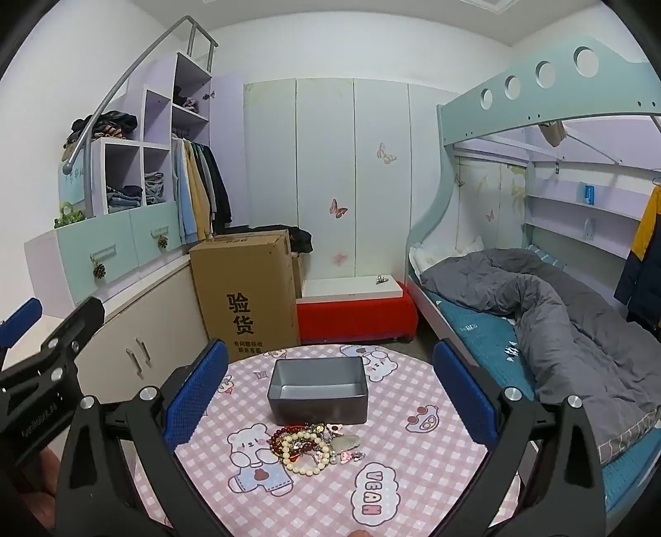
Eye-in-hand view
Input: In this picture, how far from the camera is the surface at (209, 438)? A rough figure will do.
Output: It's about 0.3 meters away.
Input: How far is the surface at (441, 356) from where the picture was taken? A rough figure will do.
Output: I'd say 0.1 meters.
Input: Under 0.7 meters from the camera, the surface at (460, 239)? (yes/no)
Output: no
